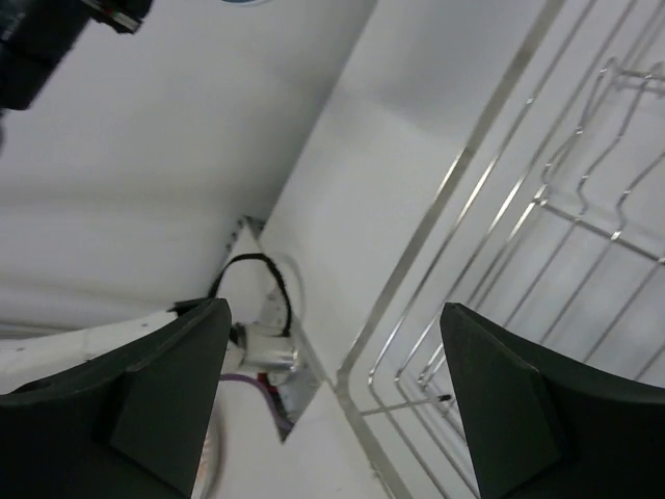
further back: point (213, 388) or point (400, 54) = Point (400, 54).
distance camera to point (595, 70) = 33.6 centimetres.
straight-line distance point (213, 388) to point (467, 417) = 8.0 centimetres.
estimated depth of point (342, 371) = 48.2 centimetres.
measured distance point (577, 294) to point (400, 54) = 39.6 centimetres.
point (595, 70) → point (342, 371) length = 38.8 centimetres.
